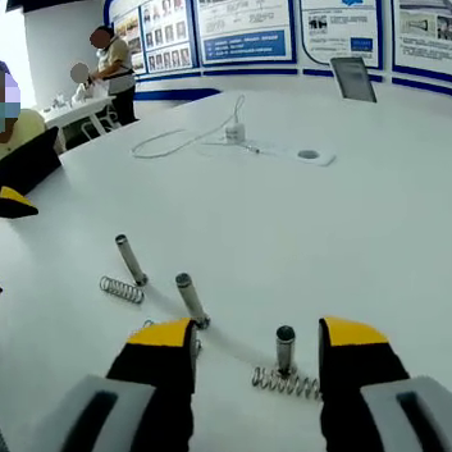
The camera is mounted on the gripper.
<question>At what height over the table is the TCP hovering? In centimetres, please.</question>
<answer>approximately 8.0 cm</answer>
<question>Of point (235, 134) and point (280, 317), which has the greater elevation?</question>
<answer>point (235, 134)</answer>
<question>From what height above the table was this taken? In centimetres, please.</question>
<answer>approximately 19.7 cm</answer>
